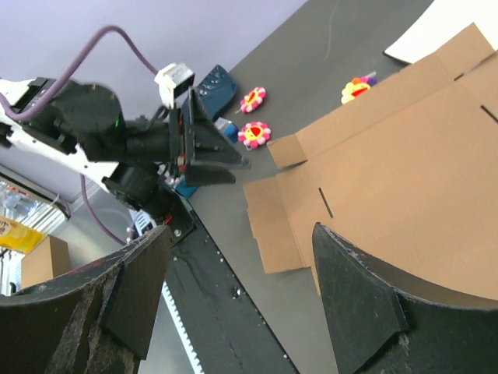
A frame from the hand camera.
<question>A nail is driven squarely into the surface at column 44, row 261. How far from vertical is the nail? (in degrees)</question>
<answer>1</answer>
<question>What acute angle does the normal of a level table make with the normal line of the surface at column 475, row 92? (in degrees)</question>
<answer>26</answer>
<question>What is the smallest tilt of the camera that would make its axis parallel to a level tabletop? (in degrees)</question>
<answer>48</answer>
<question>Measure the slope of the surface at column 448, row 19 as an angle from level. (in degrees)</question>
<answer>1</answer>
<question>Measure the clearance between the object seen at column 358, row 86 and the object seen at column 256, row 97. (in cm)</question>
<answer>17.4</answer>
